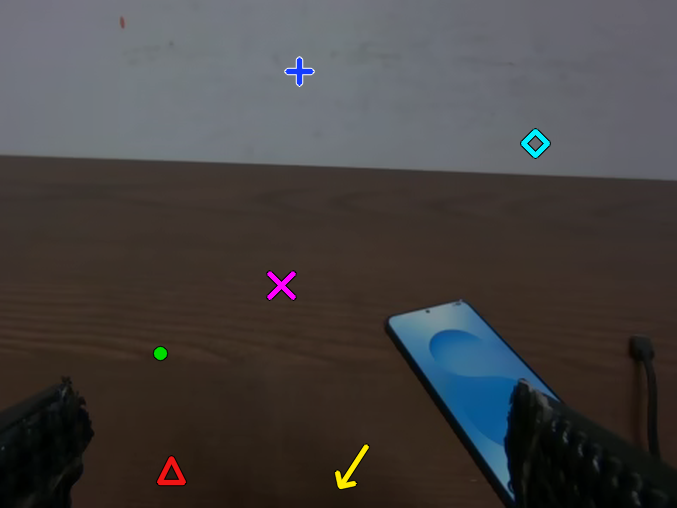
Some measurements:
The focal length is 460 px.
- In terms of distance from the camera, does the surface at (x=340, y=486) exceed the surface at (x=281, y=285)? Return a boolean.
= false
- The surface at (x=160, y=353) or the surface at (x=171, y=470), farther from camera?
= surface at (x=160, y=353)
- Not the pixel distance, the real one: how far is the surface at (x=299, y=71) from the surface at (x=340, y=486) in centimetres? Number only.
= 45.6
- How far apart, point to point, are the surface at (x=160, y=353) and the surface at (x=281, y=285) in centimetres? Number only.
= 11.7
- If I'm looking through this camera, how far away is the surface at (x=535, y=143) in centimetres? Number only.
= 61.7
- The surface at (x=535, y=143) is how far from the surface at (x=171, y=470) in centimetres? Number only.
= 57.3
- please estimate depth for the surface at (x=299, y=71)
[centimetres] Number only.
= 54.4
